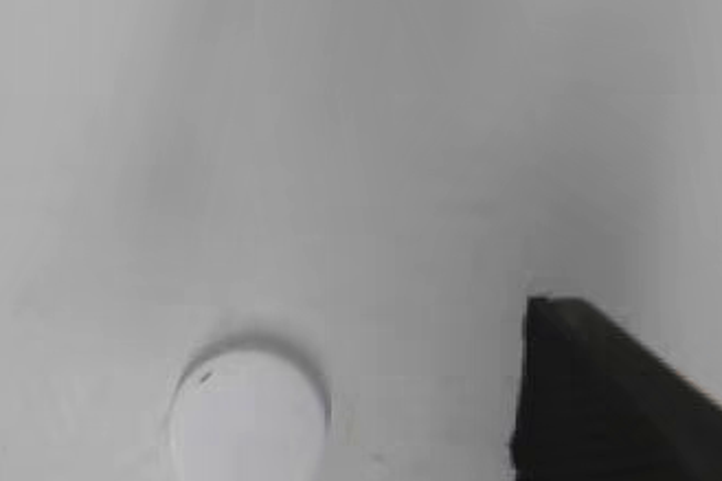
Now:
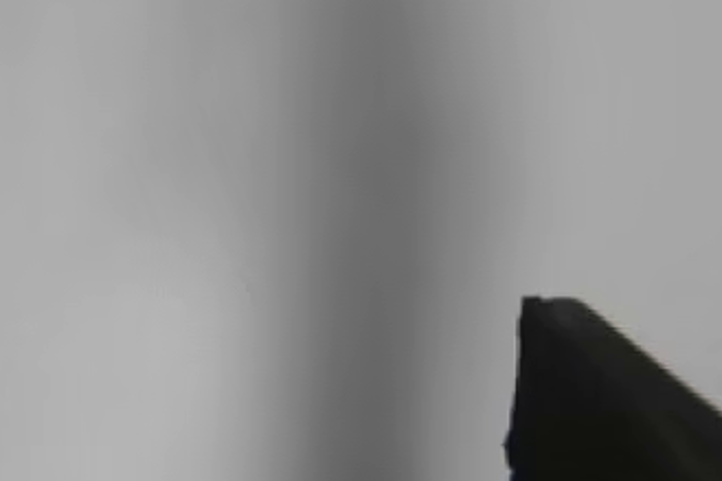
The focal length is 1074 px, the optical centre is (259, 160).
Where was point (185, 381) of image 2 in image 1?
out of view
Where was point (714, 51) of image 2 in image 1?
out of view
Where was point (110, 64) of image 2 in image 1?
out of view
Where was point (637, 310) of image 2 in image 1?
out of view
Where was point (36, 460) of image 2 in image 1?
out of view
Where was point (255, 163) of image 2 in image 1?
out of view
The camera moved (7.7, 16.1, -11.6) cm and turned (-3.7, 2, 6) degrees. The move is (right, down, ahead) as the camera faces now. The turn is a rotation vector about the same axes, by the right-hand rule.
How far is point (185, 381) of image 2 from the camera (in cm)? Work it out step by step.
Same point in image 1: out of view, so can't triangulate
Estimated depth ≈ 37.9 cm
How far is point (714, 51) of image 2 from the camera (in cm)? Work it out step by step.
Same point in image 1: out of view, so can't triangulate
Estimated depth ≈ 38.2 cm
